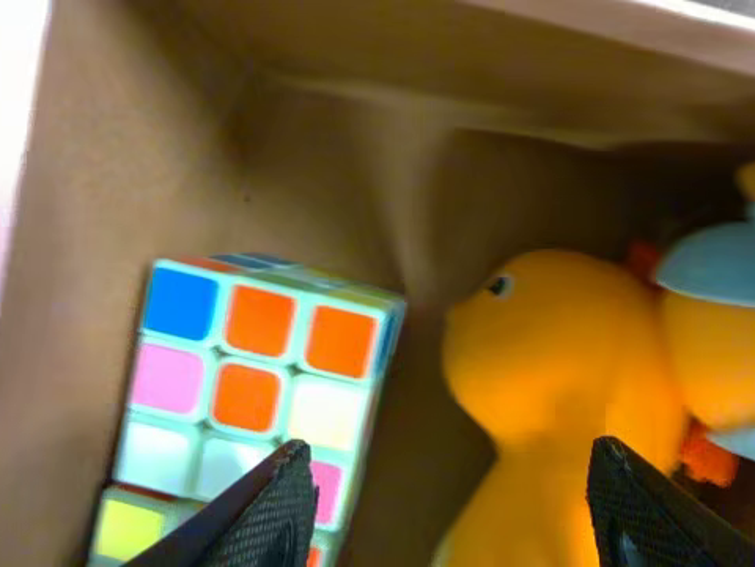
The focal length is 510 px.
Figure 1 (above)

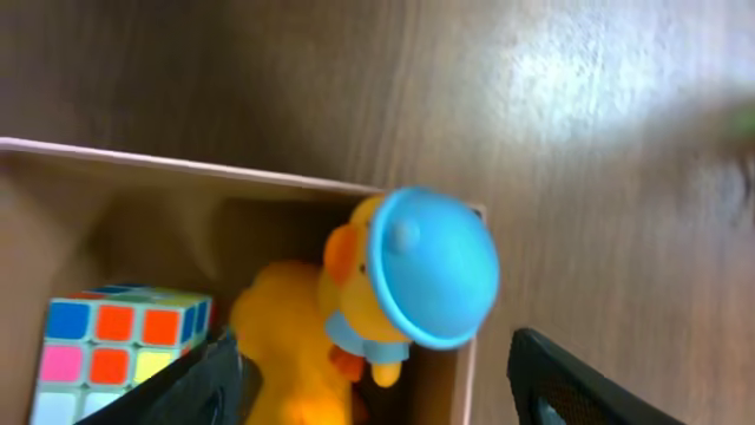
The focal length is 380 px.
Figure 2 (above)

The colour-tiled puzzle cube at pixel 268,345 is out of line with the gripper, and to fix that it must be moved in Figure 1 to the right.
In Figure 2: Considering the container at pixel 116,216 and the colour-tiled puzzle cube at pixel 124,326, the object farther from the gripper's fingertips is the container.
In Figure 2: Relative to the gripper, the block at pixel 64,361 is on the left.
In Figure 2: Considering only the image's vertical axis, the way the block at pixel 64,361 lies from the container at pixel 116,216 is down.
